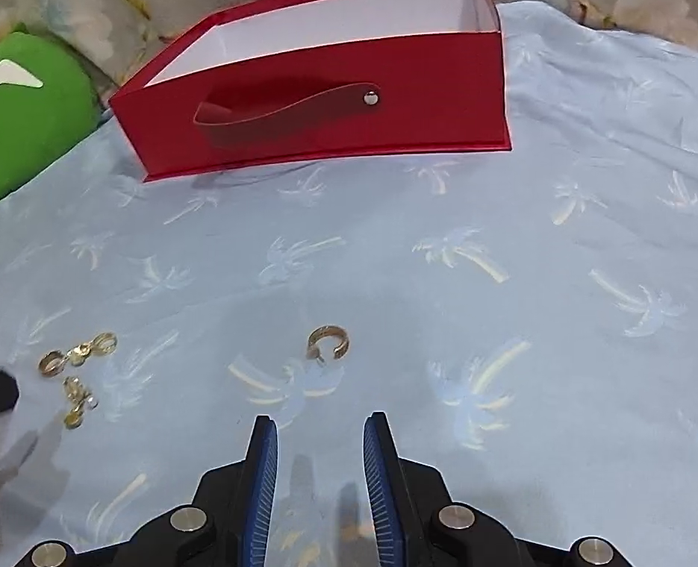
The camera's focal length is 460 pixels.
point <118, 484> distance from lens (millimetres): 158
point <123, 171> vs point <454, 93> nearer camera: point <454, 93>
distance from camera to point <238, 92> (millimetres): 326
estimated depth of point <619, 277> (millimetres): 206
